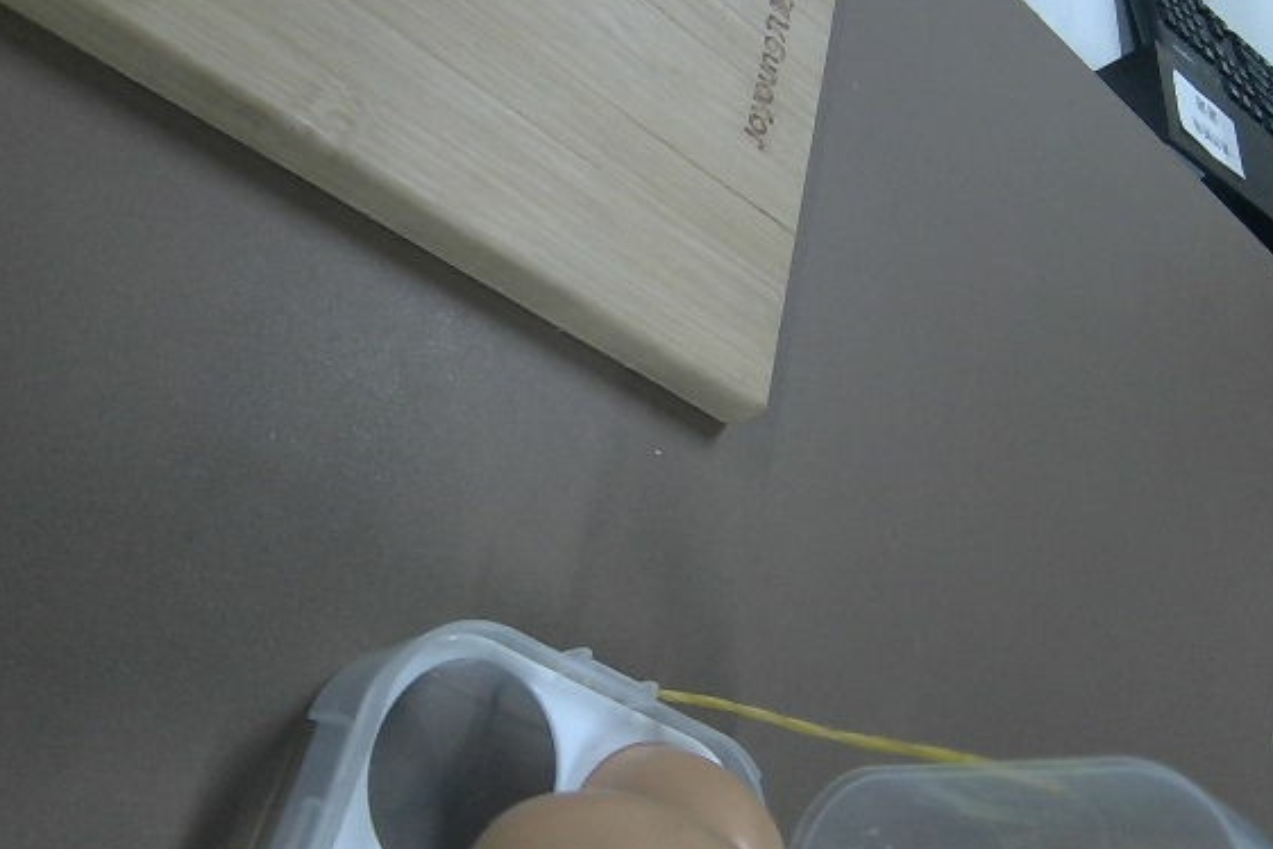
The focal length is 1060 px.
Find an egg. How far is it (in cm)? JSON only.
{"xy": [681, 779], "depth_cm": 20.7}
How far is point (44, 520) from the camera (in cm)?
20.1
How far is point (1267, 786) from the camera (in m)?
0.434
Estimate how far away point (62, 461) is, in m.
0.206
